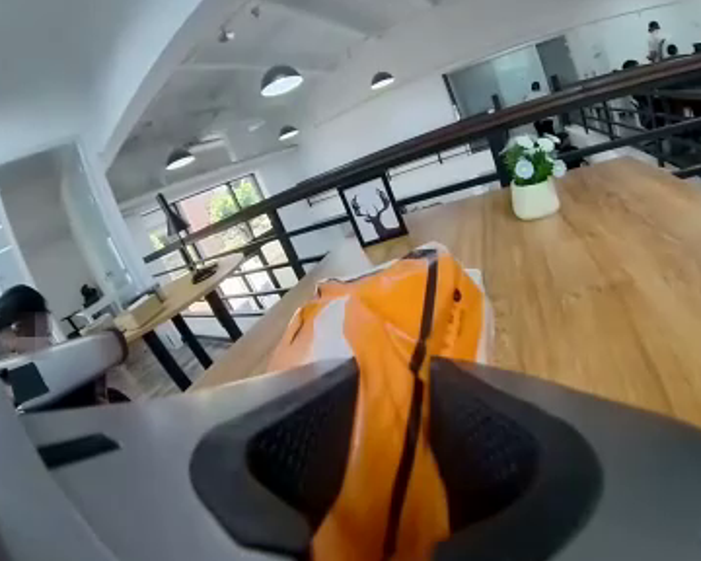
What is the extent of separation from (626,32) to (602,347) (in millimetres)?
6711

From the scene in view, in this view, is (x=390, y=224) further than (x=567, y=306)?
Yes

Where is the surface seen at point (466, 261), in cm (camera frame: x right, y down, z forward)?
(22.8, -3.2, 55.2)

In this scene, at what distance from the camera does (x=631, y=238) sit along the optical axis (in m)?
0.35

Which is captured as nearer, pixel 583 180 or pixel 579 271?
pixel 579 271

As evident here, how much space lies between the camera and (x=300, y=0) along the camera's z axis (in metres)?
3.16

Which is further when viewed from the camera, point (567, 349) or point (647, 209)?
point (647, 209)

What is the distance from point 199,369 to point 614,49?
7.76 meters

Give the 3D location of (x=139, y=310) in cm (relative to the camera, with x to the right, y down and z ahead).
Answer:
(-92.4, 16.1, 120.1)

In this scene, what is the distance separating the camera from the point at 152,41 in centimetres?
141.6

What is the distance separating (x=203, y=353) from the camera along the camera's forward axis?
1.96 meters

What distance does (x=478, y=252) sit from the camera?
56.4cm

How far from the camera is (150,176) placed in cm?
482.7

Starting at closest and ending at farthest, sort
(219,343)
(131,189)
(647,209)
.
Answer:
(647,209) < (219,343) < (131,189)

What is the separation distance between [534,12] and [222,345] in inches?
277.44

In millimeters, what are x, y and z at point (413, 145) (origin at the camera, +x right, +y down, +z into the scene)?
(246, -537, 1067)

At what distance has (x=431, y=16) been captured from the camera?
4.21 metres

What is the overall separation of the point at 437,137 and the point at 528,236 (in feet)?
2.21

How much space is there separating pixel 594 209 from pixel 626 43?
6.28 meters

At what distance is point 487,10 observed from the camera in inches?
145.07

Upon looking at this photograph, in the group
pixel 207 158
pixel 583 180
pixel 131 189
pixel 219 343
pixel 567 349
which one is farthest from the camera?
pixel 207 158

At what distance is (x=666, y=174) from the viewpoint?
41.5 cm

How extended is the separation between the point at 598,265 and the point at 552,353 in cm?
18.7
